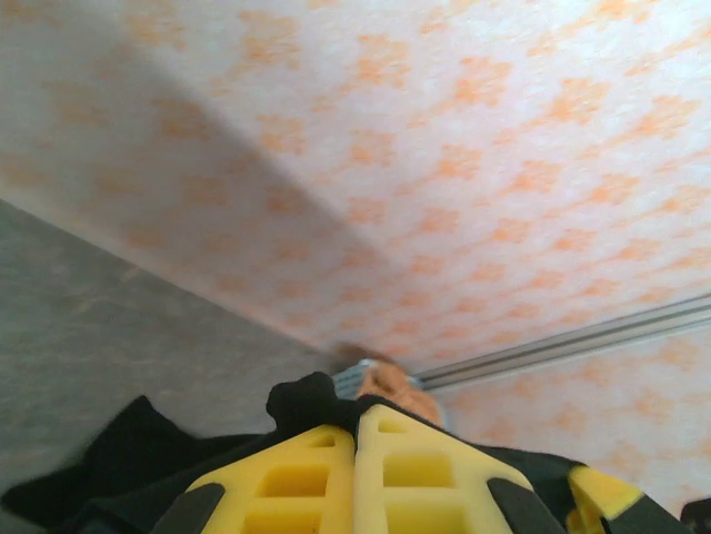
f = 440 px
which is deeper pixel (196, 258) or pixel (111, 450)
pixel (196, 258)
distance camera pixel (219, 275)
63.4 centimetres
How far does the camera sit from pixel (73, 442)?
44.7 centimetres
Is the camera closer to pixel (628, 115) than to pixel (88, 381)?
yes
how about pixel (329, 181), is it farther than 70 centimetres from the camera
no
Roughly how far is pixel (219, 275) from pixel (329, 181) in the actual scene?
24.6 centimetres
